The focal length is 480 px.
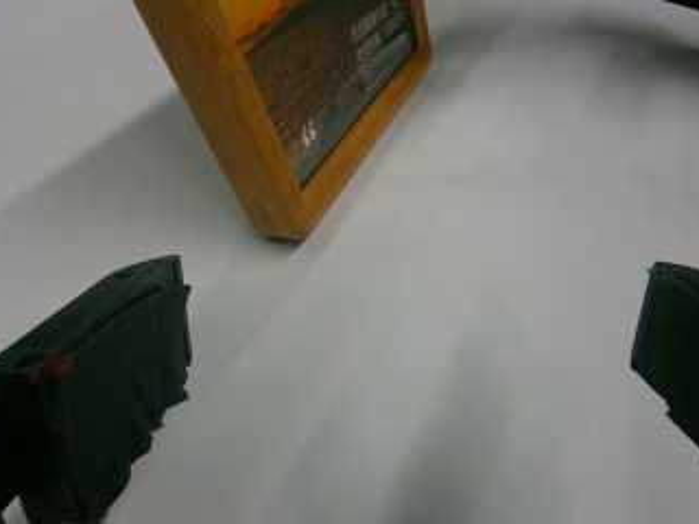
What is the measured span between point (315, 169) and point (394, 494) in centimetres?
11.9

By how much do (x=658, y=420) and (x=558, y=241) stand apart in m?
0.080

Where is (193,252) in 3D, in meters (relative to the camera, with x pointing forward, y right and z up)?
(0.182, -0.059, 0.004)

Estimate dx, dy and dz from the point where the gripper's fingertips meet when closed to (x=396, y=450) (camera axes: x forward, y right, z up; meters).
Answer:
(0.026, 0.000, -0.048)

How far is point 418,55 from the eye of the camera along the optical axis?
0.261m

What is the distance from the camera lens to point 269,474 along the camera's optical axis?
5.20 inches

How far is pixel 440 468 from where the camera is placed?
0.136m

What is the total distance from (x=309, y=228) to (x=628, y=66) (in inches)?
11.03

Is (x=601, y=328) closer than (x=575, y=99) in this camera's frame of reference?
Yes

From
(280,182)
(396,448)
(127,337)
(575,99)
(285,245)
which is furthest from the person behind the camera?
(575,99)

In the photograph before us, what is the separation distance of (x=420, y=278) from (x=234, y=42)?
0.103 metres

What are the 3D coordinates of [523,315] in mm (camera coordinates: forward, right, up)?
(175, 65, -20)

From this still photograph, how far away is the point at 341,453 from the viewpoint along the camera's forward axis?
0.451ft

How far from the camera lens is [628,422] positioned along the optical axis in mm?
150

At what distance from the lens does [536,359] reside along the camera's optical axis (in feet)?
0.534

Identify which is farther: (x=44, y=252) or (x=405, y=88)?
(x=405, y=88)

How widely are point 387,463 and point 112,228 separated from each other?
135 mm

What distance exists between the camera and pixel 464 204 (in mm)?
213

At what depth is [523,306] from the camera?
17.8 centimetres

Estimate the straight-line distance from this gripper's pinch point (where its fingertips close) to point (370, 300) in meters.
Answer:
0.062

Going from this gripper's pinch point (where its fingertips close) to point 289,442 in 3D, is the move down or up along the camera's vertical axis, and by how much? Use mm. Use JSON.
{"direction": "down", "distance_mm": 45}

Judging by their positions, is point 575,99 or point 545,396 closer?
point 545,396

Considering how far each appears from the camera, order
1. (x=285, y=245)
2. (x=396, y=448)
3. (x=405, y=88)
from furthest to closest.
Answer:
(x=405, y=88)
(x=285, y=245)
(x=396, y=448)

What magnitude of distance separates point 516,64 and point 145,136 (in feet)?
0.764

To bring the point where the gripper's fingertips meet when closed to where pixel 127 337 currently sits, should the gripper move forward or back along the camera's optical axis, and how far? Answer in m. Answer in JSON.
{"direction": "back", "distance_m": 0.044}

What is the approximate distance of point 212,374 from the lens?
15.0 centimetres

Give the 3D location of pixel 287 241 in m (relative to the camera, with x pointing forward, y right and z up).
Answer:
(0.189, -0.025, 0.008)
